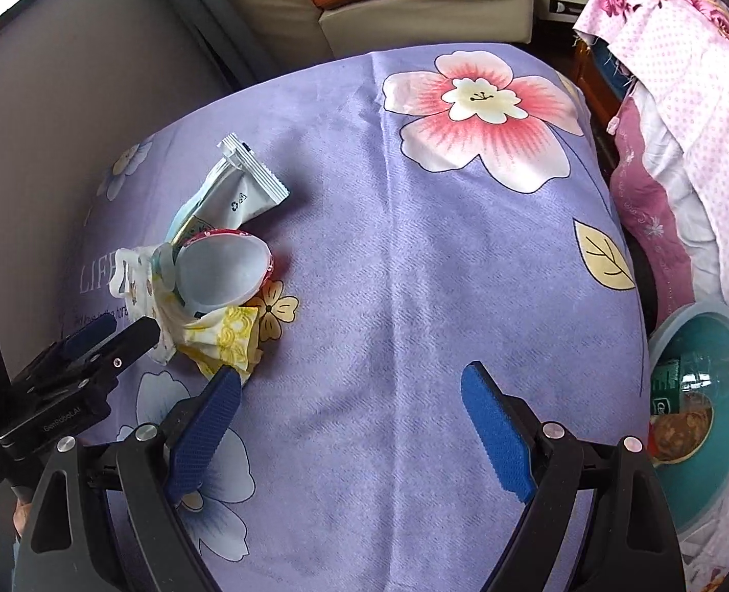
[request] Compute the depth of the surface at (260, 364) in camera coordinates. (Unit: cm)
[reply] 19.0 cm.
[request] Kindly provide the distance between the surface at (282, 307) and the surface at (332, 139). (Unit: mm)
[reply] 133 mm.
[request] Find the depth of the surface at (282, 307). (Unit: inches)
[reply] 7.7 in.
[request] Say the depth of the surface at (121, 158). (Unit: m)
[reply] 0.334 m.
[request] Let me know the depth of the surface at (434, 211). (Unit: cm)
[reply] 18.0 cm.
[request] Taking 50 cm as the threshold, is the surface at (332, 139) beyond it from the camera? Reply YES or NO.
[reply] NO.
